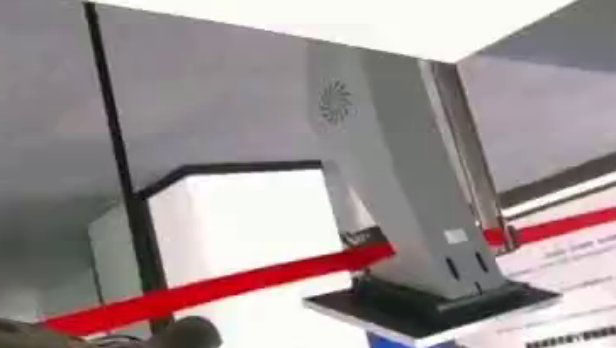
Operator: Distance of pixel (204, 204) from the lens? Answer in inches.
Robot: 146in.
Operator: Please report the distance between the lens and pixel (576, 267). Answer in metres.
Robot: 7.25m.
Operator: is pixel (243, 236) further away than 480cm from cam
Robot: No.
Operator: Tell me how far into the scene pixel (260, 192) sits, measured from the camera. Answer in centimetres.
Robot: 394cm.
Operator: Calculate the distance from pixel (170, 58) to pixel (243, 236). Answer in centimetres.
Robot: 156cm.
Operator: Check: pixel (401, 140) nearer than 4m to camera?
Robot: Yes.
